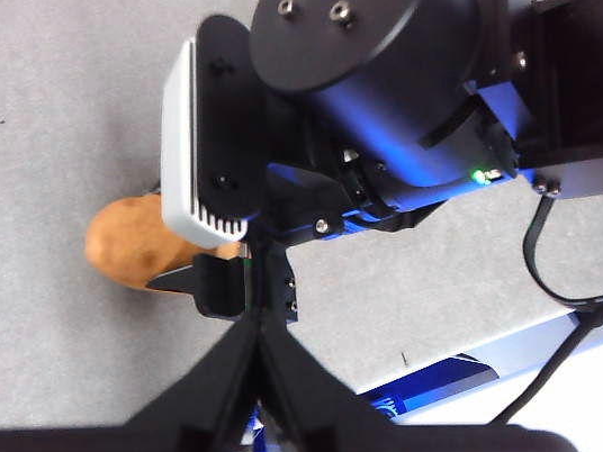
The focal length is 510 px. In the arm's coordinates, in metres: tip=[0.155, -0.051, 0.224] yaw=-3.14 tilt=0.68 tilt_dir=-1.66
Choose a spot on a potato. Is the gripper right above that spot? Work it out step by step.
Potato: pixel (126, 247)
Going straight down, the gripper lands at: (233, 375)
Gap right in the image ≈ -0.065 m
Gap up in the image ≈ 0.069 m
Image right, in the arm's axes = (cos(yaw), sin(yaw)) = (cos(-3.14), sin(-3.14)) = (-1.000, -0.002)
Image up, in the arm's axes = (-sin(yaw), cos(yaw)) = (0.002, -1.000)
Move = gap right · image right + gap up · image up = -0.065 · (-1.000, -0.002) + 0.069 · (0.002, -1.000) = (0.065, -0.069) m
Goal = tip + move = (0.155, -0.051) + (0.065, -0.069) = (0.220, -0.120) m
Length of the move = √(0.065² + (-0.069)²) = 0.095 m
Lined up (within 0.02 m)? 0.095 ≥ 0.02, so no
